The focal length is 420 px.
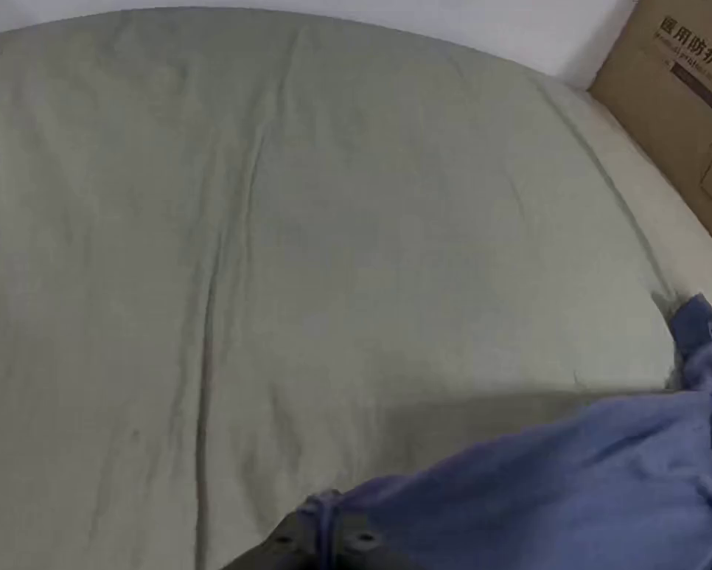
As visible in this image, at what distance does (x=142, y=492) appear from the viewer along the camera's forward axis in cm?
17.4

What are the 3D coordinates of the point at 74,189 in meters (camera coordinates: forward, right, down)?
(0.287, -0.226, -0.085)

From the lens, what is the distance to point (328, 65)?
1.761ft

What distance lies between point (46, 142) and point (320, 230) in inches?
11.24

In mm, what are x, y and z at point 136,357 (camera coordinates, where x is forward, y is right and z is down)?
(218, -127, 39)

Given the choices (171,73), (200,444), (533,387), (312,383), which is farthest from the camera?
(171,73)

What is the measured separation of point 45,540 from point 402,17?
95.3cm

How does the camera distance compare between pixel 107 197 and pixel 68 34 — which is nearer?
pixel 107 197

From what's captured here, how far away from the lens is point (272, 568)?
2.78 inches

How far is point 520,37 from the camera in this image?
0.836 metres

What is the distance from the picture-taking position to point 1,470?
15.3 cm

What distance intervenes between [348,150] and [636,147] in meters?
0.763

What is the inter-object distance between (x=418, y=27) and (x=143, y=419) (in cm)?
88.5

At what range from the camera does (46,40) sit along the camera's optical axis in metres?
0.475

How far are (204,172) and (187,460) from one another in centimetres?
23.7

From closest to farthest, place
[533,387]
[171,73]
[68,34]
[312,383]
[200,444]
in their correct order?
[200,444], [312,383], [533,387], [171,73], [68,34]

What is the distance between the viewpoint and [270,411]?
22.1 cm

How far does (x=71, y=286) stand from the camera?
0.769ft

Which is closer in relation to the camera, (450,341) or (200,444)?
(200,444)

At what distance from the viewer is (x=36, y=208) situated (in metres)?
0.267

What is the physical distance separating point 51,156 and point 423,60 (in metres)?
0.585

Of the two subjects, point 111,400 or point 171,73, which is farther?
point 171,73

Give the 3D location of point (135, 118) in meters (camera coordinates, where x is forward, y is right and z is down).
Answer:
(0.365, -0.216, -0.175)
